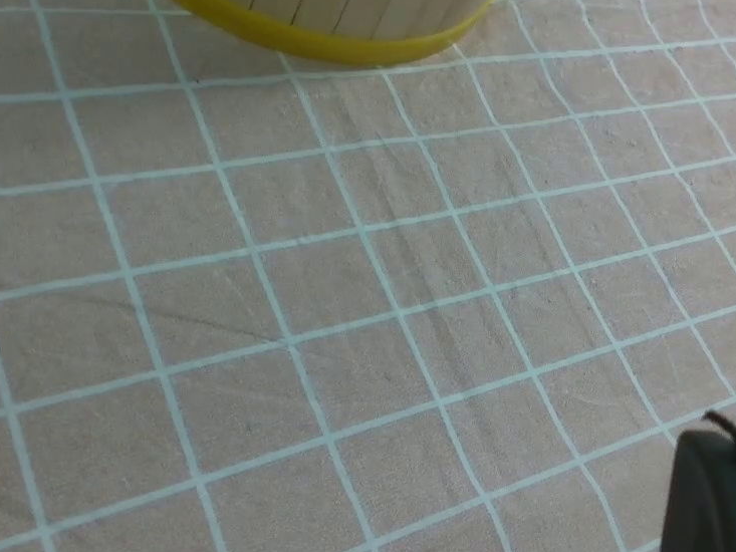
Is it pixel column 295, row 512 or pixel column 447, row 393 that's farther from the camera?
Pixel column 447, row 393
Looking at this photo, what's the depth of pixel column 441, row 517?
326 millimetres
For pixel column 486, row 302 and pixel column 681, row 262, which is farther from the camera?
Pixel column 681, row 262
How far is it from pixel column 441, row 517 over to pixel column 295, row 512?
55 millimetres
How far do you reckon pixel column 486, row 302 is from pixel column 86, row 168?
170 millimetres
